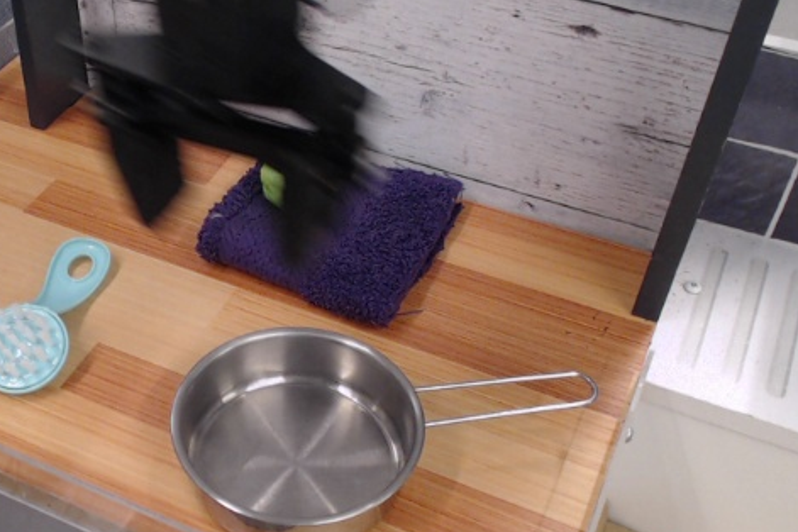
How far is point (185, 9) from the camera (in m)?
0.29
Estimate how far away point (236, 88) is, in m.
0.31
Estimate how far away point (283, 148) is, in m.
0.32
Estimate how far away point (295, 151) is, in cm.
31.3
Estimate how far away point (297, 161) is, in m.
0.31
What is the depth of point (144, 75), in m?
0.32
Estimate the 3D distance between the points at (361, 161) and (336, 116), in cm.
2.0
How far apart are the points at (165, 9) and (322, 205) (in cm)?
7.6
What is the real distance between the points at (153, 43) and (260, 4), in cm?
4.6
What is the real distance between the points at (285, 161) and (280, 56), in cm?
3.5
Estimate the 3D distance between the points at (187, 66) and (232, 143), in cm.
3.3
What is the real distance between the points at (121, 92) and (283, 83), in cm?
6.0
